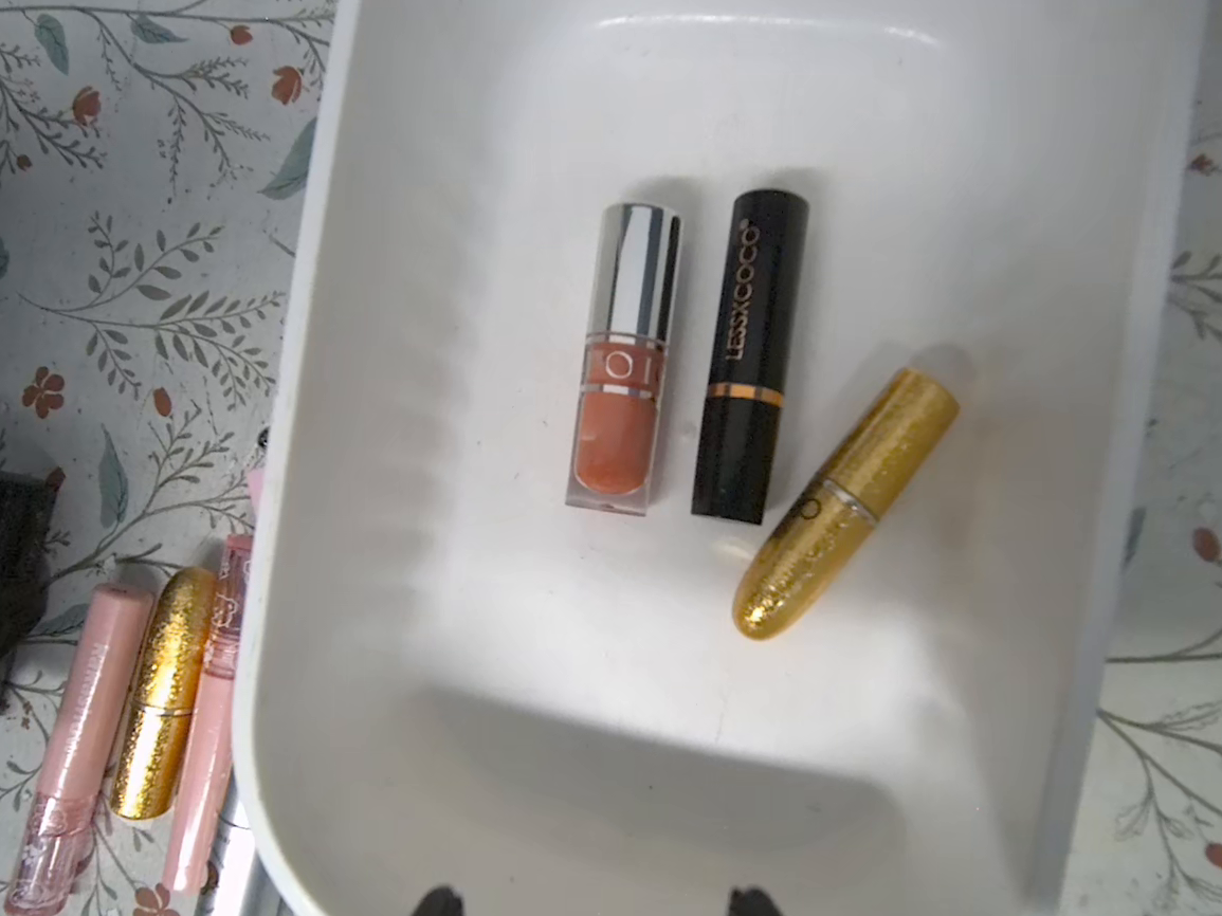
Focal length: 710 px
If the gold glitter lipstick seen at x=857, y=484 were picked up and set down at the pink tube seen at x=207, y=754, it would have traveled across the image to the left.
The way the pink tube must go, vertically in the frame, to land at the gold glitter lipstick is up.
